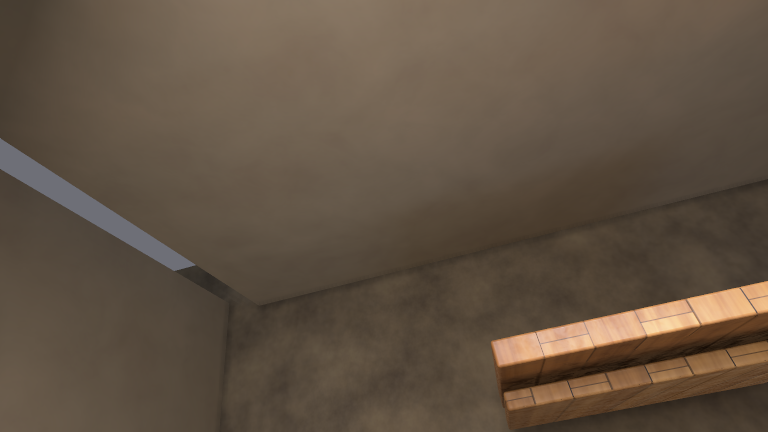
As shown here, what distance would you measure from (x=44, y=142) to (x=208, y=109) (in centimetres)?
48.3

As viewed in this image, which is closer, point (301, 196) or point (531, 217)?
point (301, 196)

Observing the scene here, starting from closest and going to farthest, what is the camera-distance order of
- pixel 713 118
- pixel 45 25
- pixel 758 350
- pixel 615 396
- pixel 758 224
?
1. pixel 45 25
2. pixel 758 350
3. pixel 615 396
4. pixel 713 118
5. pixel 758 224

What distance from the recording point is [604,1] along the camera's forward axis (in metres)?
1.04

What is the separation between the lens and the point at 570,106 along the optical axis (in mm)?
1328

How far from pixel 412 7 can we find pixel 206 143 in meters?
0.72

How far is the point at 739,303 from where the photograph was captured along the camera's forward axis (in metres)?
0.94

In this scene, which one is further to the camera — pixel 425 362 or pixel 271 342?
pixel 271 342

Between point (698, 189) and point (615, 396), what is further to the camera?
point (698, 189)

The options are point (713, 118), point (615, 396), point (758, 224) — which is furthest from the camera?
point (758, 224)

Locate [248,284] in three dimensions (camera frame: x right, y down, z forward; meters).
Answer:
(-0.685, 0.346, 2.040)

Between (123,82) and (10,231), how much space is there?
2.223 ft

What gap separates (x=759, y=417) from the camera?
1472 millimetres

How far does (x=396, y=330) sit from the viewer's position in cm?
199.0

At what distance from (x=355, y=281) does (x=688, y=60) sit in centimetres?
166.5

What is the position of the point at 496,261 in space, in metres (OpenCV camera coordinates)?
(0.569, 0.230, 2.040)

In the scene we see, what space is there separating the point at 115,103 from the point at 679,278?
2216mm

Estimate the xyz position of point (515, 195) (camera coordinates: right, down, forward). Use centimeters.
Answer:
(55.9, -8.7, 171.5)

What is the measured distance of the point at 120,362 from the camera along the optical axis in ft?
5.00

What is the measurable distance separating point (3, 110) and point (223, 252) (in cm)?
88.2

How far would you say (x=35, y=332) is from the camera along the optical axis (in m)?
1.26

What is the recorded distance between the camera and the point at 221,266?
185.7 centimetres

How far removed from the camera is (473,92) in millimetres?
1222
